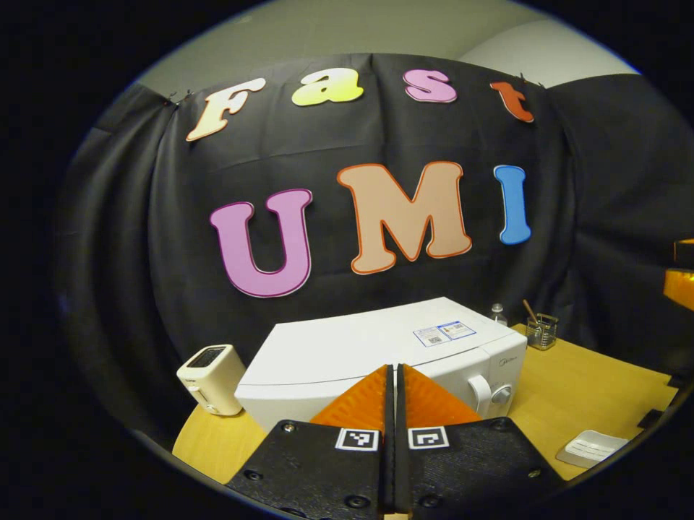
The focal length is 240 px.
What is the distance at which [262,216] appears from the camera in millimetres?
560

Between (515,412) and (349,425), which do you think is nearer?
(349,425)

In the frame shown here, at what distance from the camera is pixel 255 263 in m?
0.57

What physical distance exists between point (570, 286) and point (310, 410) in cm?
103.2

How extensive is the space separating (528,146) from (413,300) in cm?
74.0

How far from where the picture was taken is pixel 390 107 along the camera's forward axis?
549 millimetres

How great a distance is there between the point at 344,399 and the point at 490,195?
682 mm

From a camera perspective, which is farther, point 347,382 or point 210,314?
point 210,314

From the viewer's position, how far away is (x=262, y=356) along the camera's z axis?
30.3cm

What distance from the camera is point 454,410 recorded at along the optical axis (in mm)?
77

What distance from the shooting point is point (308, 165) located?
1.814 ft

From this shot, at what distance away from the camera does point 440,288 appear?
58.4 cm

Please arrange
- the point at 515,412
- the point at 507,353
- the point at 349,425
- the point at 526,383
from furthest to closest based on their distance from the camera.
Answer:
the point at 526,383 > the point at 515,412 > the point at 507,353 > the point at 349,425

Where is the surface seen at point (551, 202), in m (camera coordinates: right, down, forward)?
(0.697, -0.241, 0.546)

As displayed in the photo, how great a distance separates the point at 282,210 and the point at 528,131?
35.60 inches

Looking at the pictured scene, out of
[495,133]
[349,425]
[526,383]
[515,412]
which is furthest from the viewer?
[495,133]

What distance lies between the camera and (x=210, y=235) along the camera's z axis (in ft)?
1.83

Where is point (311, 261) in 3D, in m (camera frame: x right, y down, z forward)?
(-0.089, 0.005, 0.568)

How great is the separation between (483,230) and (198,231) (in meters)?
0.81

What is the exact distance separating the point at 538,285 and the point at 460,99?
793 mm

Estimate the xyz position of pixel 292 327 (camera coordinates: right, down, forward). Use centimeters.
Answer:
(-10.9, 14.5, 42.2)

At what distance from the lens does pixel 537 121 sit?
50.8 centimetres

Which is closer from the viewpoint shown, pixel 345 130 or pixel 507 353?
pixel 507 353
